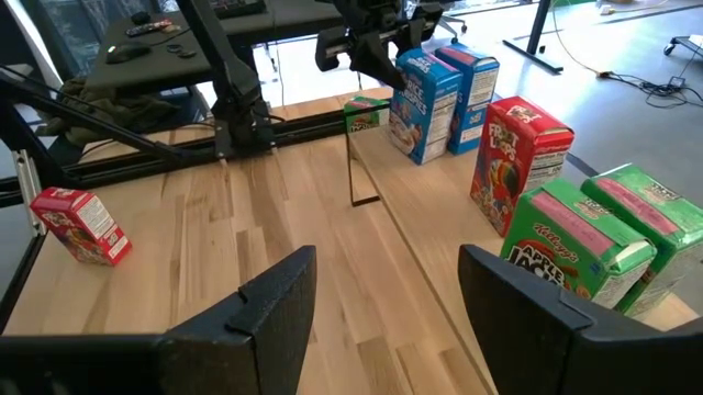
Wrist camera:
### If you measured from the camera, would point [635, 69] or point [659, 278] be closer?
point [659, 278]

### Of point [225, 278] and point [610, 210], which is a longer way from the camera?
point [225, 278]

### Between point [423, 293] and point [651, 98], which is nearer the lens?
point [423, 293]

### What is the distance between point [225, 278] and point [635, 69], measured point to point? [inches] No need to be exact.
138 inches

